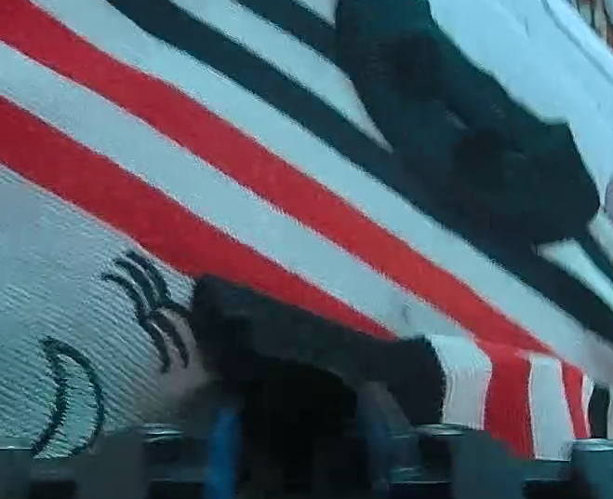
Input: What's farther from the viewpoint: the surface at (408,307) or the line drawing at pixel (75,381)?
Output: The surface at (408,307) is further.
Input: What's farther from the viewpoint: the surface at (344,122) or the surface at (171,498)?
Output: The surface at (344,122) is further.
Input: What's farther from the viewpoint: the surface at (87,388) or the surface at (219,51)?
Output: The surface at (219,51) is further.
Input: How far back from the lens is the surface at (243,407)?
Output: Roughly 0.131 metres from the viewpoint.
